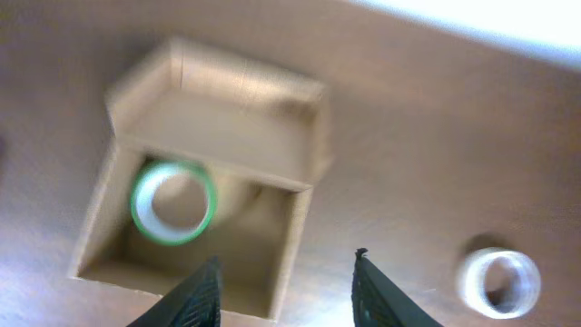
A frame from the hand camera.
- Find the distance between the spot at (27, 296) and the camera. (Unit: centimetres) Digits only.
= 34.1
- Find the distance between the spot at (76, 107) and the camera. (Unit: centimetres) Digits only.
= 36.2
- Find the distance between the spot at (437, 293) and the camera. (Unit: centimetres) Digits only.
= 40.7
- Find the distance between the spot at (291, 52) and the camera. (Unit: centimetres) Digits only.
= 40.3
